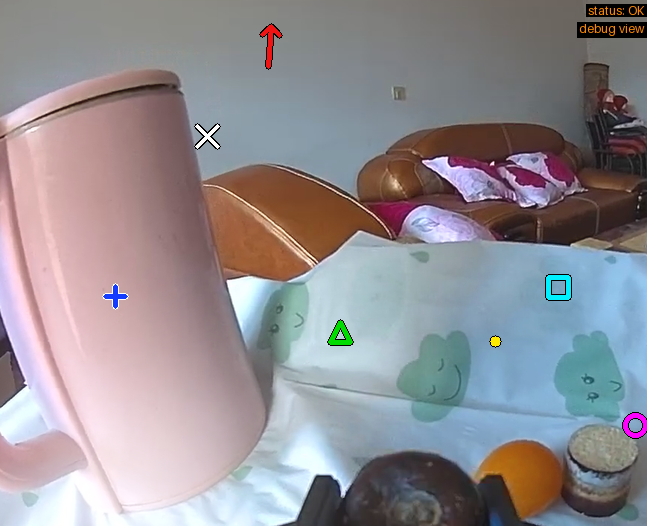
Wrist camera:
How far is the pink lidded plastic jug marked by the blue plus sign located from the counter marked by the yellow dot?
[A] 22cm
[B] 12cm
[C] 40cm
[A]
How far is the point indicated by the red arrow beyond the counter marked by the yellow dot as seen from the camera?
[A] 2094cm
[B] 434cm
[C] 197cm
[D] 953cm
[C]
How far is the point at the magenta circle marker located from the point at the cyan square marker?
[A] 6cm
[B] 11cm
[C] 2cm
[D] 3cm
[B]
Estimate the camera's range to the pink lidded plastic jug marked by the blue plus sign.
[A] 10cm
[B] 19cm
[B]
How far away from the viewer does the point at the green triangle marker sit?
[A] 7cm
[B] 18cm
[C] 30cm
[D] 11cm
[C]
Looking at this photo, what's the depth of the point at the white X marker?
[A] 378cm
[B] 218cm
[B]
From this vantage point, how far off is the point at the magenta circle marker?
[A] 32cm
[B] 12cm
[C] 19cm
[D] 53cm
[C]
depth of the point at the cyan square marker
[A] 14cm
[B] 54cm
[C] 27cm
[C]
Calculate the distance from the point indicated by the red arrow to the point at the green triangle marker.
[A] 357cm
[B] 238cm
[B]
